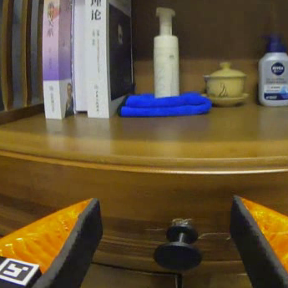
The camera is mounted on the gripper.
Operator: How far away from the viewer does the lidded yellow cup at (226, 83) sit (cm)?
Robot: approx. 43.8 centimetres
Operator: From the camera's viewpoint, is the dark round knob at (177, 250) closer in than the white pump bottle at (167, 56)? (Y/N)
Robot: Y
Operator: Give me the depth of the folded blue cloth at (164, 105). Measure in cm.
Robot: approx. 40.2 centimetres
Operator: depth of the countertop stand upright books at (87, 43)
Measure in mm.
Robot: approx. 377 millimetres
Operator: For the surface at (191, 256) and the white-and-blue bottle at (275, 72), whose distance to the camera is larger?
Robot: the white-and-blue bottle at (275, 72)
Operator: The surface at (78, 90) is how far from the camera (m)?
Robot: approx. 0.424 metres
